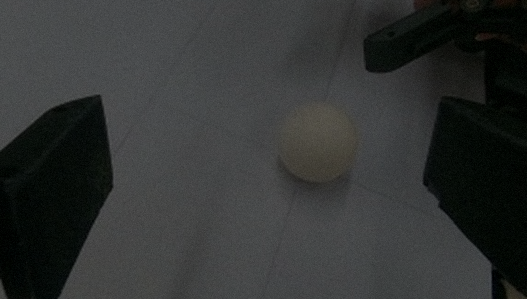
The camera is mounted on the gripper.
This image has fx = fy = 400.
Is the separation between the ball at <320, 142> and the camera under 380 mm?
Yep.
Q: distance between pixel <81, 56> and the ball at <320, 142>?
147 mm.
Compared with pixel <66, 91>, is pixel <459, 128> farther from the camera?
Nope.
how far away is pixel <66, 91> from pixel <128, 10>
80 mm.
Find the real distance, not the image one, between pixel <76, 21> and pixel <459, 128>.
232 mm.
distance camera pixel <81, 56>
229 mm.
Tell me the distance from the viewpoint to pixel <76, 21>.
245 mm.
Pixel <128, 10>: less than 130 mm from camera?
Nope.
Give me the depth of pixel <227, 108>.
233 mm.
